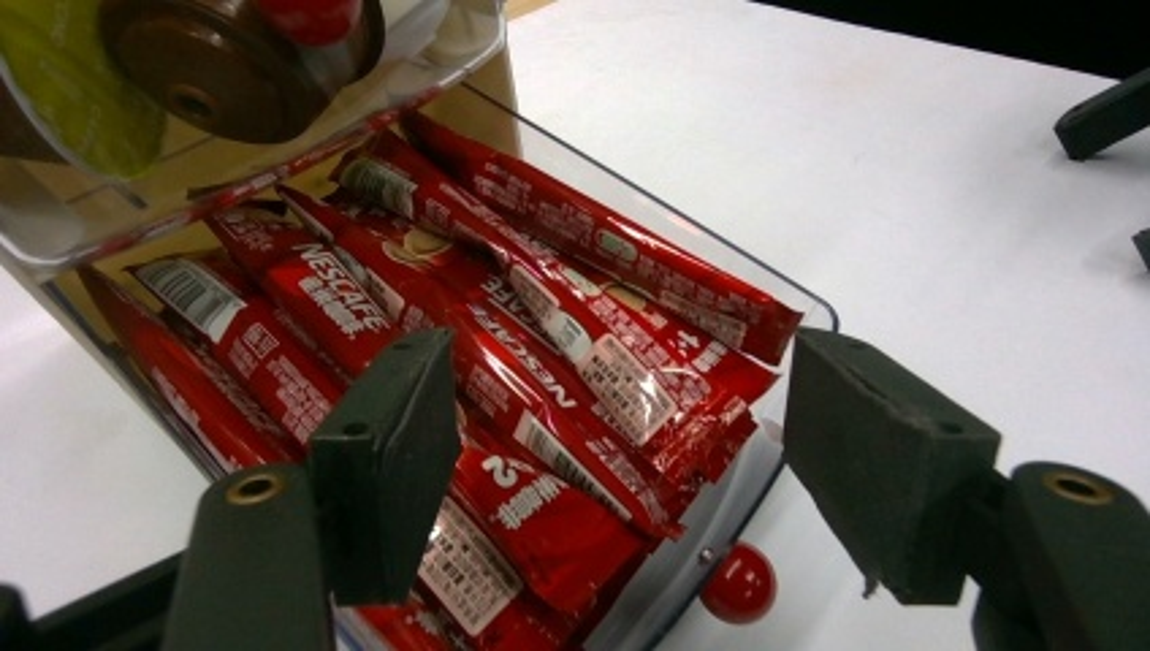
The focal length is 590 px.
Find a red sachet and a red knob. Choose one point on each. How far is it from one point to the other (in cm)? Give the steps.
Red sachet: pixel (543, 207), depth ≈ 17.3 cm
Red knob: pixel (741, 589), depth ≈ 12.4 cm
Offset in the image plane ≈ 10.1 cm
Depth offset = 17.3 − 12.4 = 4.9 cm
Total distance = √(offset in the image plane² + depth offset²) = √(10.1² + 4.9²) = 11.2 cm
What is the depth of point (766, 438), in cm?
18.7
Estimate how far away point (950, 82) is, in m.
0.343
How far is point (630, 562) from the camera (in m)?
0.117
